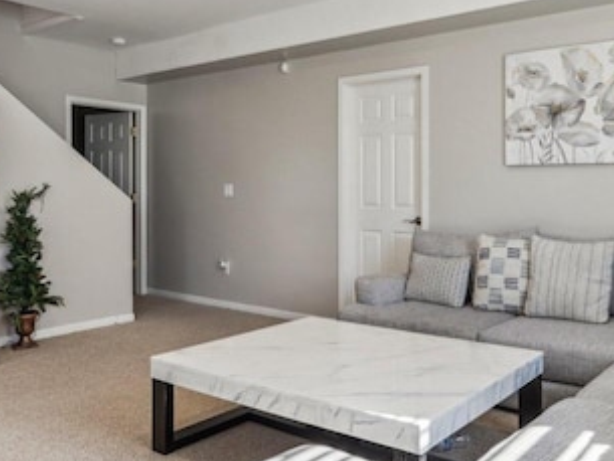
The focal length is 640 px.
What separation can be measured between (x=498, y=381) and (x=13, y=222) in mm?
3771

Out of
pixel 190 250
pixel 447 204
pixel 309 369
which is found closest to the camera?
pixel 309 369

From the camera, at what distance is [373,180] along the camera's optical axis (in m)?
4.86

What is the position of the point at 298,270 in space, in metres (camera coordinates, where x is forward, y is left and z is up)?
(5.39, 0.04, -0.33)

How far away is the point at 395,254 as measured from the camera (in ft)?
15.7

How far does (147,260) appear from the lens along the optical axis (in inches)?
268

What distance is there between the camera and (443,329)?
334 centimetres

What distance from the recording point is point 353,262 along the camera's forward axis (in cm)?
503

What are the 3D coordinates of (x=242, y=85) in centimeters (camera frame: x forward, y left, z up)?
(567, 54, 129)

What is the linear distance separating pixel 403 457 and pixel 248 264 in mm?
3830

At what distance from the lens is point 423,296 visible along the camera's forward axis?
3852 millimetres

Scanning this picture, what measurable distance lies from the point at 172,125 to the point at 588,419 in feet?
17.2

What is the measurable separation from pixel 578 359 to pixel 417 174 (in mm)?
2071

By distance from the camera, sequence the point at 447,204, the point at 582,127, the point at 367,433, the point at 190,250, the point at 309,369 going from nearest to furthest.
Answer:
the point at 367,433, the point at 309,369, the point at 582,127, the point at 447,204, the point at 190,250

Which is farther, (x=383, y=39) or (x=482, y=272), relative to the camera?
(x=383, y=39)

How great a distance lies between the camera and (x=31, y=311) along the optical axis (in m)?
4.79

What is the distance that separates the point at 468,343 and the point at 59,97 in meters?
4.60

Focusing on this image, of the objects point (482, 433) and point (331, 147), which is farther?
point (331, 147)

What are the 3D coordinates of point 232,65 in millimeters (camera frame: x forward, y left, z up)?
(5541, 614, 1429)

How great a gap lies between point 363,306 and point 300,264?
1.65m

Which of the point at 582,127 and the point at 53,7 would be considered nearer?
the point at 582,127

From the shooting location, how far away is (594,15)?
355 centimetres

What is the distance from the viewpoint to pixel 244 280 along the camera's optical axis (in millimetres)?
5845
